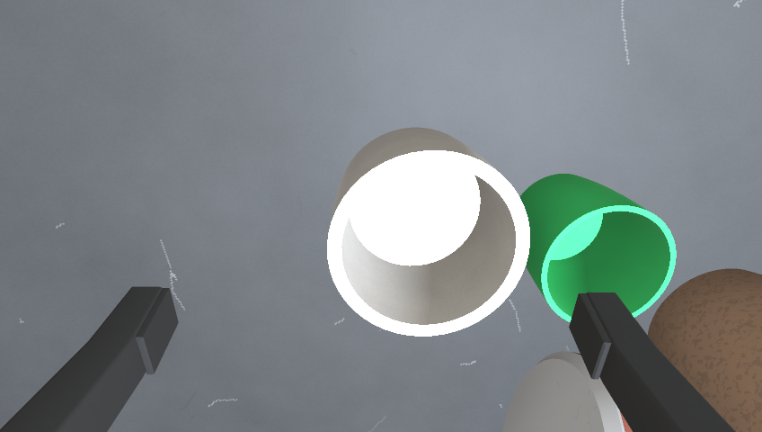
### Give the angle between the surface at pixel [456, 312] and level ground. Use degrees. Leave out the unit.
89

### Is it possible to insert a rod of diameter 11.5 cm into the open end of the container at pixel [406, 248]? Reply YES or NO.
NO

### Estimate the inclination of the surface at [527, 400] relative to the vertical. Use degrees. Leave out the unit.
0

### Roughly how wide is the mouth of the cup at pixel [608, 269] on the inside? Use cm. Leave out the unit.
4.2

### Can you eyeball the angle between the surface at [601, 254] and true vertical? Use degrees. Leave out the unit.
6

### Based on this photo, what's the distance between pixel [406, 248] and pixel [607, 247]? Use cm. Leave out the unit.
8.1

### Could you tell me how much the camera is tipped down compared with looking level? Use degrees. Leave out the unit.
68

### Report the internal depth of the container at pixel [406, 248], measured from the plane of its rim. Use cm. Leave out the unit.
4.0

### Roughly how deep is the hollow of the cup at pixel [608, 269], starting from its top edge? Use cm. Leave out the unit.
4.3

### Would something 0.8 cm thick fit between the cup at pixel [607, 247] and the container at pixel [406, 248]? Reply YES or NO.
NO

